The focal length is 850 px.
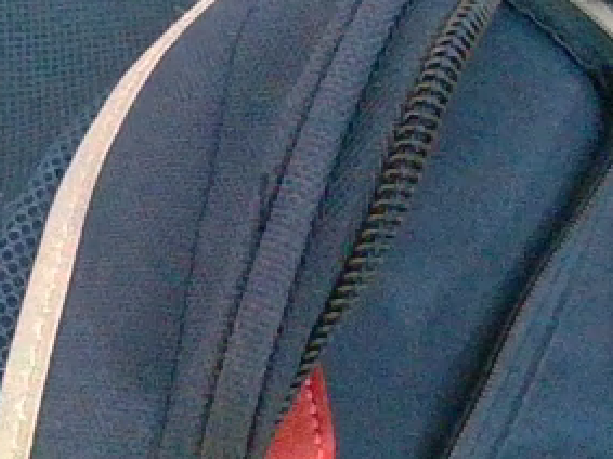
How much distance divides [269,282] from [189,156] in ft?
0.125

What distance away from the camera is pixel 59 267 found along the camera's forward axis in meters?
0.126

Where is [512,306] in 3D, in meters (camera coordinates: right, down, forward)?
(0.049, 0.018, 0.212)

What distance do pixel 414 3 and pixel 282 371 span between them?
0.051 meters

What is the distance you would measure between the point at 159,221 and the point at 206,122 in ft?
0.057

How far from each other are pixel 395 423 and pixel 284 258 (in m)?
0.101

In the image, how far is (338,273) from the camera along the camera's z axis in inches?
4.00

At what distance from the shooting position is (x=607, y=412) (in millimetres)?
217

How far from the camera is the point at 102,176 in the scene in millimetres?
130

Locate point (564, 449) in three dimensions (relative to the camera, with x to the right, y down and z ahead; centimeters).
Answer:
(5.9, 5.1, 20.7)

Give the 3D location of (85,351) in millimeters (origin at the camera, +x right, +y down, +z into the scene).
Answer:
(-32, 18, 121)

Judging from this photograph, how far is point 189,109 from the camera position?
131mm

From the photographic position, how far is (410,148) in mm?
109

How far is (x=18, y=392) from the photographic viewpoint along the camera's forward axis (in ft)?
0.399

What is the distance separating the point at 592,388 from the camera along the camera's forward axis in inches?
8.53

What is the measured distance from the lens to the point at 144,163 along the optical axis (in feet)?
0.423

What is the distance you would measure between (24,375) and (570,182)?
15.9cm

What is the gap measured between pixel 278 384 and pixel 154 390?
1.09 inches
